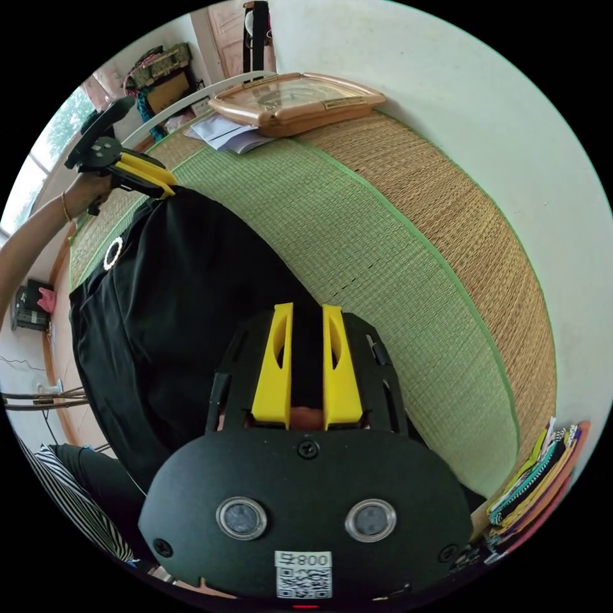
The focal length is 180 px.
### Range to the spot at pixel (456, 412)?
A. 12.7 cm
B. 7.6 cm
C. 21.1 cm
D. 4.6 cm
C. 21.1 cm

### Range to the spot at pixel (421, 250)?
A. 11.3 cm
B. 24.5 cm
B. 24.5 cm

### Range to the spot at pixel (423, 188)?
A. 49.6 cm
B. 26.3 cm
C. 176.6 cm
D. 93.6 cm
B. 26.3 cm

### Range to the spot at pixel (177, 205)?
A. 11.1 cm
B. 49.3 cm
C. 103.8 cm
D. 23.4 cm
D. 23.4 cm

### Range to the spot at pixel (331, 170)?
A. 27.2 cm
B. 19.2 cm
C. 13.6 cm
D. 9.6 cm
A. 27.2 cm

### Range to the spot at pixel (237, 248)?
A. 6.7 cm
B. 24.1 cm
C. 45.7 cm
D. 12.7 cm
B. 24.1 cm

